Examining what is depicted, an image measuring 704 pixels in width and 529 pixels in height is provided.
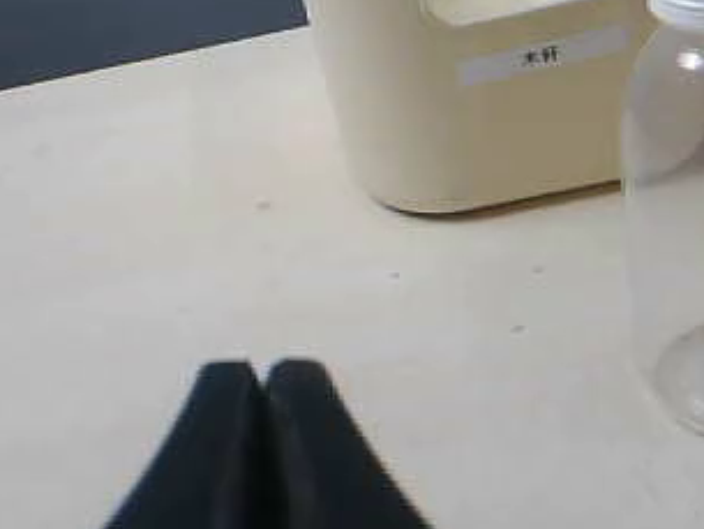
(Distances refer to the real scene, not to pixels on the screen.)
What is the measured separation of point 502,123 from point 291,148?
0.468ft

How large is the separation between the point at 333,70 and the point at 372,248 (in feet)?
0.26

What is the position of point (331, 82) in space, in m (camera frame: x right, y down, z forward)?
(-0.009, -0.081, 0.503)

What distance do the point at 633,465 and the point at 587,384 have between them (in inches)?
1.61

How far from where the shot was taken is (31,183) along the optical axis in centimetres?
60.5

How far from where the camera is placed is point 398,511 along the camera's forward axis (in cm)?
8.9

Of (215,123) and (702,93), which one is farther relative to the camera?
(215,123)

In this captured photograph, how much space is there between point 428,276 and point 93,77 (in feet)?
1.04

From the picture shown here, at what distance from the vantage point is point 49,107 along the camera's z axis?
26.71 inches

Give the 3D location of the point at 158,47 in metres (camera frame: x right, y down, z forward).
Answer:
(-0.189, -0.211, 1.086)

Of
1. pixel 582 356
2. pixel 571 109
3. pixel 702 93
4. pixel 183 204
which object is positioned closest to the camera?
pixel 702 93

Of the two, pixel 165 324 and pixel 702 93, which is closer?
pixel 702 93

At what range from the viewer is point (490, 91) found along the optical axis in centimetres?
47.5

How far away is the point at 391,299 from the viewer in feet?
1.56

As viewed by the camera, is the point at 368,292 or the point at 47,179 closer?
the point at 368,292

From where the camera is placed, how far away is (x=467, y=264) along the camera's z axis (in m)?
0.49

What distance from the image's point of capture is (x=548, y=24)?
0.47 metres

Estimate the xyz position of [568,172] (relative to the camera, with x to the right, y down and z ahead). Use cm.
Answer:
(9.4, -4.1, 50.5)

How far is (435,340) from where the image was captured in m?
0.45

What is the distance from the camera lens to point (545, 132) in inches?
19.31

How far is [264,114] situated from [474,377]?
252mm

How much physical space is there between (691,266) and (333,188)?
0.22 m

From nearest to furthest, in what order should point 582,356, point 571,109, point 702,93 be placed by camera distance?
point 702,93 < point 582,356 < point 571,109
